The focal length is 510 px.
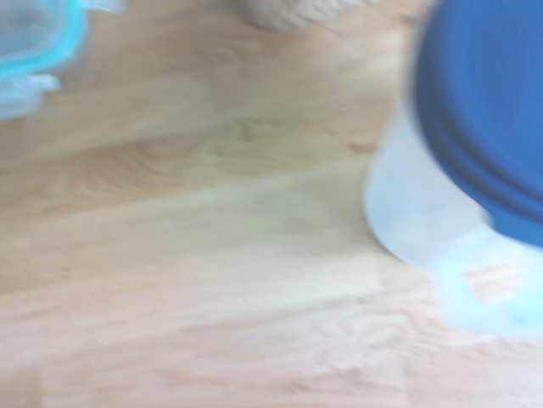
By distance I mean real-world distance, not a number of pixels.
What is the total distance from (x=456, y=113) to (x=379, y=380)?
24.0cm

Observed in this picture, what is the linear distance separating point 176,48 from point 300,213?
171 millimetres

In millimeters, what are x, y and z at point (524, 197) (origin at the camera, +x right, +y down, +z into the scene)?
(87, -1, 180)

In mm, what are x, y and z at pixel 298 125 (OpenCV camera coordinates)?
(20, -59, 408)

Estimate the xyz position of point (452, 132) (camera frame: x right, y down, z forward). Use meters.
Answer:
(0.064, -0.024, 0.184)

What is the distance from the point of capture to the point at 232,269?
383 millimetres

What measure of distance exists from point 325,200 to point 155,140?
0.142 m

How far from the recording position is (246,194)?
39.7 centimetres

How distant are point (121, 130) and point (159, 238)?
93mm

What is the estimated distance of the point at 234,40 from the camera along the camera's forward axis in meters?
0.426

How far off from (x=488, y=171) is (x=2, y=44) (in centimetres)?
38.6

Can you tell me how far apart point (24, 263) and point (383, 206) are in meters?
0.267

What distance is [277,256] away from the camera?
0.385 metres

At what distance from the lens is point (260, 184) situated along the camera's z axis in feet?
1.306

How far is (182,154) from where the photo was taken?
0.405 m

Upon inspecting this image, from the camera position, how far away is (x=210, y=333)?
1.224ft

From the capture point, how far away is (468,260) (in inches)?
15.01

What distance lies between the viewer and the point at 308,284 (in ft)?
1.245
